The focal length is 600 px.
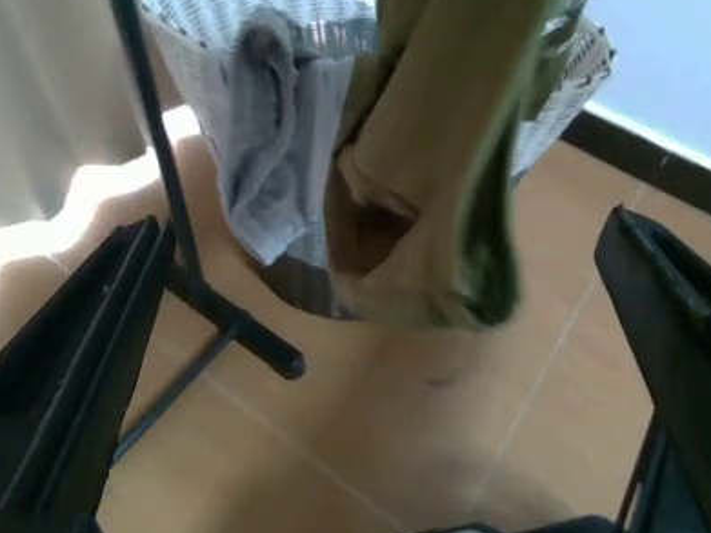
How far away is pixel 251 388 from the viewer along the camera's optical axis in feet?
2.795

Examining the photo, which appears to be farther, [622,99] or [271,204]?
[622,99]

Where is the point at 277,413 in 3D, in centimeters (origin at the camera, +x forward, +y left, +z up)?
(83.6, 11.2, -20.7)

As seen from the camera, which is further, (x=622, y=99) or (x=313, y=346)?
(x=622, y=99)

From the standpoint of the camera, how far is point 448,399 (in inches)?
34.40

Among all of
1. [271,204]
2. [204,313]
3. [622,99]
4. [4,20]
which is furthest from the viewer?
[622,99]

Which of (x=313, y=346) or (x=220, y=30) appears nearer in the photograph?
(x=220, y=30)

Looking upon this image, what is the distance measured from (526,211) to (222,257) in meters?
0.558

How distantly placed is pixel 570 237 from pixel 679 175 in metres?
0.265

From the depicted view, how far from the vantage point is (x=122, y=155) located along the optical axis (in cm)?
102.0

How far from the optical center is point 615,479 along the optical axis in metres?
0.835

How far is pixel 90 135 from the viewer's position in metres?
0.945

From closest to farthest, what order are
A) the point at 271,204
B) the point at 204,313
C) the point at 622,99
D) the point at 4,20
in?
the point at 271,204 → the point at 4,20 → the point at 204,313 → the point at 622,99

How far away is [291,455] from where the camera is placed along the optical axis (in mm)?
808

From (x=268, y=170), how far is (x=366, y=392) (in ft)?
1.420

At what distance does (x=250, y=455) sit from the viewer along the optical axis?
803 millimetres

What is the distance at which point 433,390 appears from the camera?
2.889 ft

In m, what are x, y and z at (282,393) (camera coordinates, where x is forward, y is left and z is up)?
(0.853, 0.106, -0.182)

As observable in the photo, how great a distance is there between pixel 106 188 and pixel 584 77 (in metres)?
0.768

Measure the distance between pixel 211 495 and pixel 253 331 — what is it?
0.231 metres

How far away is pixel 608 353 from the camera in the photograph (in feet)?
3.116

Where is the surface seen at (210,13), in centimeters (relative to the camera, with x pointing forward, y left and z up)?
(73.1, 18.3, 31.8)

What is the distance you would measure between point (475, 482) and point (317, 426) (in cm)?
22.9
